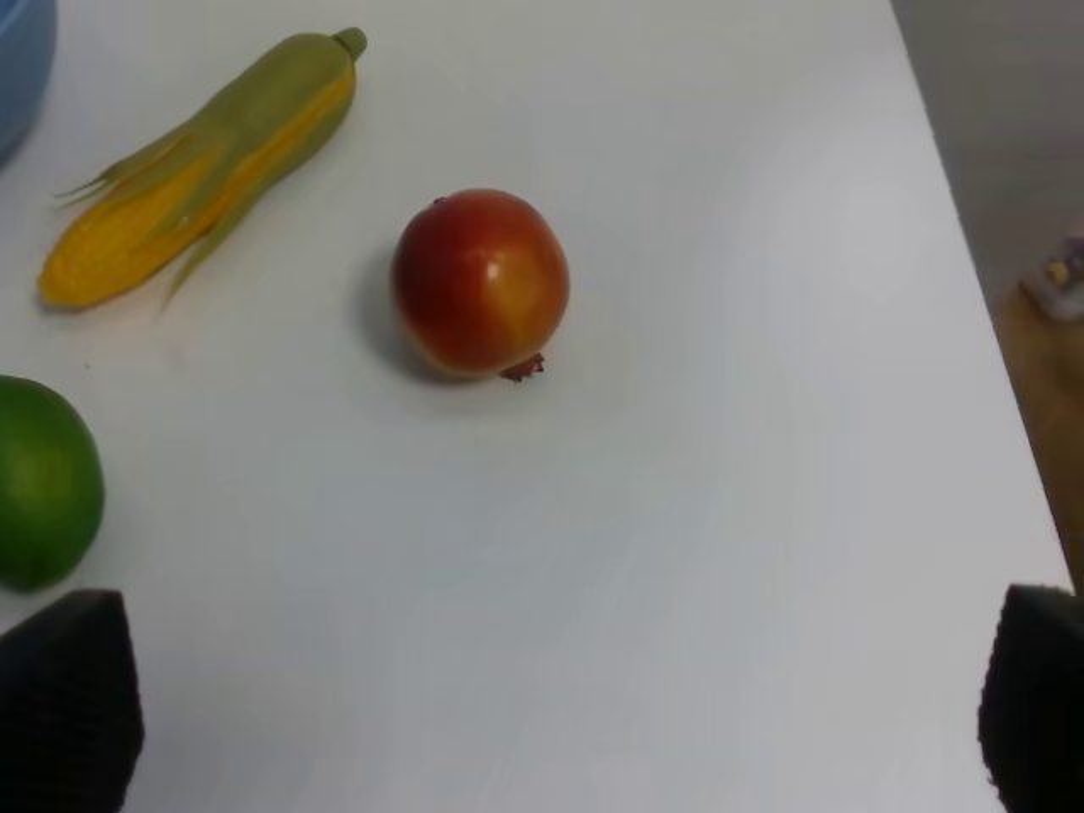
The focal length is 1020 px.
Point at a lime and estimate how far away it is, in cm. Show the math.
Location: (51, 470)
Edges: (52, 390), (52, 583)
Apparent size = 583 - 390 = 193 px
Actual size ~ 7.1 cm
Distance = focal length * actual size / apparent size = 1020 * 7.1 / 193 = 37.5 cm
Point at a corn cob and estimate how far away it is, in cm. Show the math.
Location: (182, 190)
Edges: (43, 299), (355, 77)
Apparent size = sqrt((355 - 43)**2 + (299 - 77)**2) = 383 px
Actual size ~ 17.7 cm
Distance = focal length * actual size / apparent size = 1020 * 17.7 / 383 = 47.1 cm
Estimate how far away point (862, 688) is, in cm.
39.6
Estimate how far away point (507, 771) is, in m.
0.375
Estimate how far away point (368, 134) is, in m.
0.526
